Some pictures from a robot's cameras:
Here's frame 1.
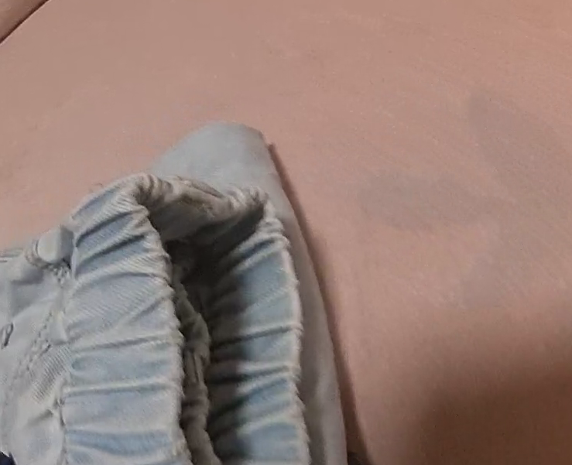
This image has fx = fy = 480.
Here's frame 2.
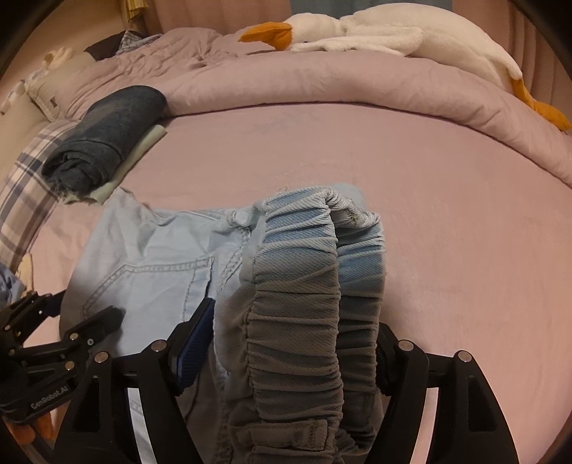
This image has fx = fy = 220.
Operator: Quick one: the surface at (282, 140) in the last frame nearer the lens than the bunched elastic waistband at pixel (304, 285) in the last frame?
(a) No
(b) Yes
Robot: a
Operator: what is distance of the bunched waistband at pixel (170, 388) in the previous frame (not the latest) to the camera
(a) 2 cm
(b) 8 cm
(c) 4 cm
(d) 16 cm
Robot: b
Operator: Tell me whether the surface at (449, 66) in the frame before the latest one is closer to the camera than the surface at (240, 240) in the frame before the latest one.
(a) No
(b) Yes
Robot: a
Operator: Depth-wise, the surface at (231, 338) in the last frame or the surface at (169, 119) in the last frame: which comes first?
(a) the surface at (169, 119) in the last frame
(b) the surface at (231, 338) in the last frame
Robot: b
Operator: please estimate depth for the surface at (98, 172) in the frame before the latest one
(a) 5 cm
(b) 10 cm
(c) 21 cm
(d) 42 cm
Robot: c
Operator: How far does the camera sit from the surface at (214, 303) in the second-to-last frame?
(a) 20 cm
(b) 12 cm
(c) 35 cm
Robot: b
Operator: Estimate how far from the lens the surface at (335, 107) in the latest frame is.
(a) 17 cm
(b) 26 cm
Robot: b
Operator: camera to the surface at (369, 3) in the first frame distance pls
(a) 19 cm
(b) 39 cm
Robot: a
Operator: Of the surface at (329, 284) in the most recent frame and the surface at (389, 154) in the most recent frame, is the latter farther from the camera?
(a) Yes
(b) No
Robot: a
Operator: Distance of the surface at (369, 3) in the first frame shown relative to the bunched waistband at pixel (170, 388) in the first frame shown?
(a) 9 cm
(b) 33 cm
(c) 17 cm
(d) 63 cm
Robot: c
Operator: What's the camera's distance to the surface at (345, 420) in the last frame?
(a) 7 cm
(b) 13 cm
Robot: a
